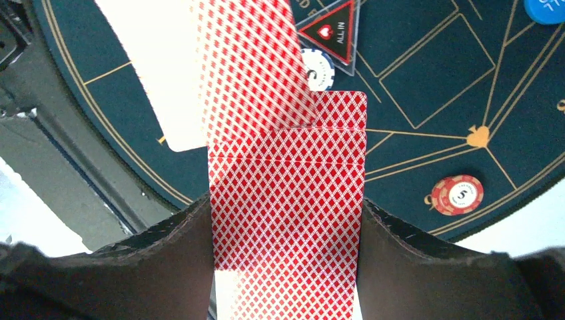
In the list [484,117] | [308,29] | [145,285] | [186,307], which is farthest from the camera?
[484,117]

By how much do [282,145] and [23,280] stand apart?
83 mm

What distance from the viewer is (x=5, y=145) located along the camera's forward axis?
0.30 metres

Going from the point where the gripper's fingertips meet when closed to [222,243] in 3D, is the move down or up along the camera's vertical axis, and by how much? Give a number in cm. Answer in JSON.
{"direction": "down", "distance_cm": 1.8}

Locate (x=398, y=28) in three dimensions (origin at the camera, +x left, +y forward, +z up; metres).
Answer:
(-0.101, 0.254, 0.118)

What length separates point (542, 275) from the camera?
0.04 meters

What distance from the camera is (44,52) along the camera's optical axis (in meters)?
0.27

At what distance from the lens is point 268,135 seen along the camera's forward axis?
11.1cm

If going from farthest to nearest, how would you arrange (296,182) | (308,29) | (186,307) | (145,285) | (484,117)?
(484,117), (308,29), (296,182), (186,307), (145,285)

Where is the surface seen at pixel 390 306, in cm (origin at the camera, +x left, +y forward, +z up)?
(-3.0, 8.1, -4.2)

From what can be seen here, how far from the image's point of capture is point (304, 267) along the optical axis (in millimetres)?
120

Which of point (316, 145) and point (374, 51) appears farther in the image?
point (374, 51)

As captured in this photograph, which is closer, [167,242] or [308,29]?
[167,242]

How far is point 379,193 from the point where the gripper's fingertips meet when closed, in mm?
176

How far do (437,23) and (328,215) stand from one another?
231 mm

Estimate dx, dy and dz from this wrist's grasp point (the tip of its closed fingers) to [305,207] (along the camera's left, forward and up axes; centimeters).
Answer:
(-0.9, -3.5, -0.1)

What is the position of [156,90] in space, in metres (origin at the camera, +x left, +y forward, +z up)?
(0.048, 0.106, 0.026)

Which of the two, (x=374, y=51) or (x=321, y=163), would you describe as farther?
(x=374, y=51)

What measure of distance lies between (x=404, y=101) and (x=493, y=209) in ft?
0.49

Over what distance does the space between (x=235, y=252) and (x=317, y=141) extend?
59mm

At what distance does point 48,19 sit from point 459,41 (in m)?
0.38

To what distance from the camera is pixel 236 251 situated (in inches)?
4.83

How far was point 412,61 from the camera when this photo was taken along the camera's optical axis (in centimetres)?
26.1

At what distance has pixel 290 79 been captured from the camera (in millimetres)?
103

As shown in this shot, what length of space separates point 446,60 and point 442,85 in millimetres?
22

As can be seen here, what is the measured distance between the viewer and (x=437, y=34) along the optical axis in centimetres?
25.5

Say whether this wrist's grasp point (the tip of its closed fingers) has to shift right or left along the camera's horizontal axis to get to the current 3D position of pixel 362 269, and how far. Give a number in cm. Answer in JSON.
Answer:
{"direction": "right", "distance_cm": 3.1}
